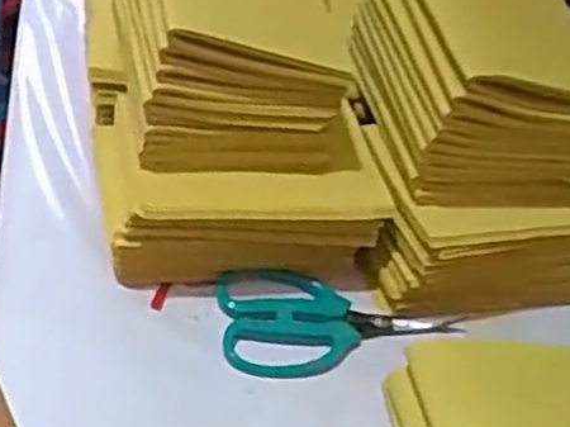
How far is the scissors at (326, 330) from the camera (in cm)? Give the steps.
Edge pixels: (224, 330), (462, 330)
Real size across the line of sight ≈ 14.7 cm
Apparent size = 462 - 224 = 238 px
Focal length ≈ 900 px
Depth = focal length · real size / apparent size = 900 · 14.7 / 238 = 55.6 cm
